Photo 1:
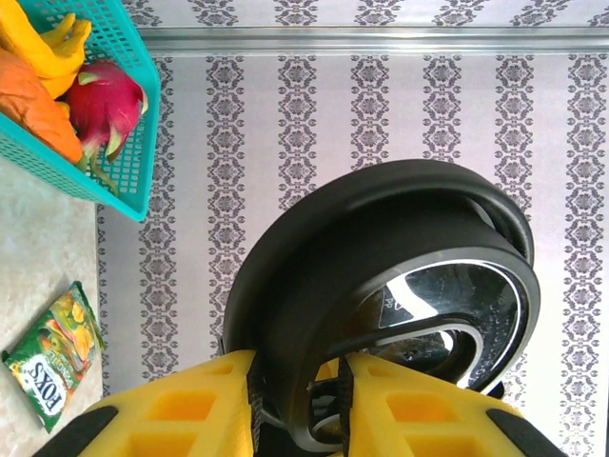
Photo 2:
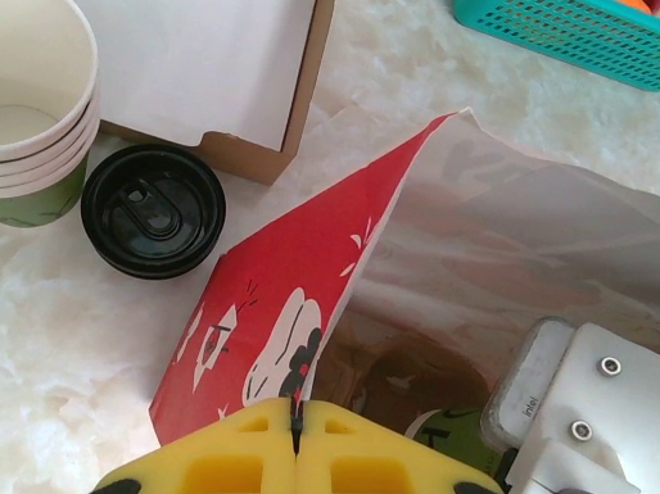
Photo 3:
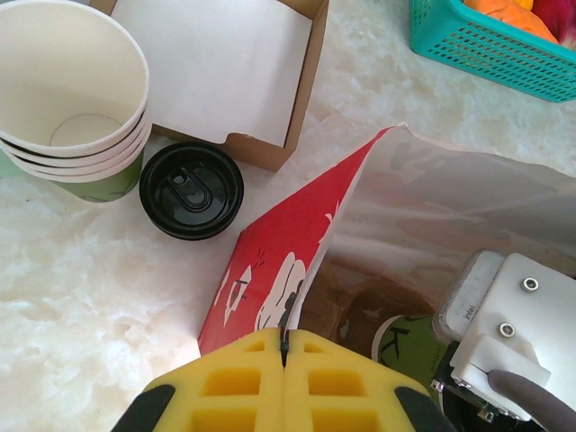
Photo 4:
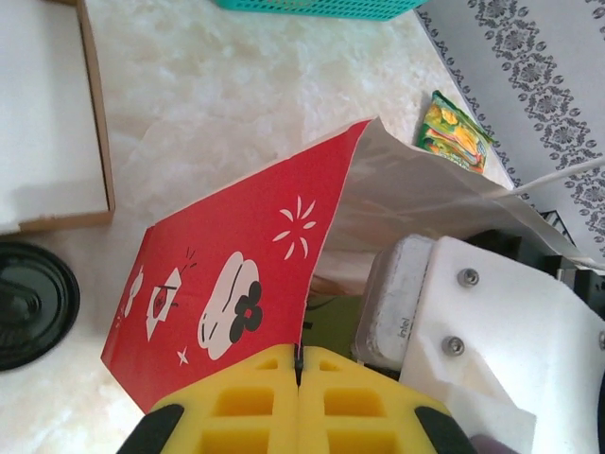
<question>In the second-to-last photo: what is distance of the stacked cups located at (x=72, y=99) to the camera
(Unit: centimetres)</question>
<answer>About 25.5 centimetres.</answer>
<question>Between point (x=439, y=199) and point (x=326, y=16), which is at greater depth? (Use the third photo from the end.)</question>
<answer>Point (x=326, y=16) is further away.</answer>
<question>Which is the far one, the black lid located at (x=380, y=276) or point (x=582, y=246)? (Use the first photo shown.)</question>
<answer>Point (x=582, y=246) is deeper.</answer>
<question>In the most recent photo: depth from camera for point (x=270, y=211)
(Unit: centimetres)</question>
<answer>Roughly 13.2 centimetres from the viewpoint.</answer>
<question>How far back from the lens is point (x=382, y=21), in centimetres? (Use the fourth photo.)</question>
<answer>Roughly 54.8 centimetres from the viewpoint.</answer>
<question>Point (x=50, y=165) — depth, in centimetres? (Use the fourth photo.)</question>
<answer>Looks like 30.4 centimetres.</answer>
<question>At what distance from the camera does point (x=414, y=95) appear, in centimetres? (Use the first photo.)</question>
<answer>Somewhere near 69.5 centimetres.</answer>
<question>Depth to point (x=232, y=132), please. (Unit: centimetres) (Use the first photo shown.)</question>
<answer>Maybe 70.0 centimetres.</answer>
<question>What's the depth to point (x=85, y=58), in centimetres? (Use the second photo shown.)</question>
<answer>Somewhere near 21.3 centimetres.</answer>
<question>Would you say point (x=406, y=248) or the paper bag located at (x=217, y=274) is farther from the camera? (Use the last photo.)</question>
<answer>That would be the paper bag located at (x=217, y=274).</answer>
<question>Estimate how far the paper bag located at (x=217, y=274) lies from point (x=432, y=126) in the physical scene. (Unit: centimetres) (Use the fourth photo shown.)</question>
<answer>Best guess: 47.8 centimetres.</answer>
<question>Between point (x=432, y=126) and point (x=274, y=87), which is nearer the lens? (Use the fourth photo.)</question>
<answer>It's point (x=274, y=87).</answer>
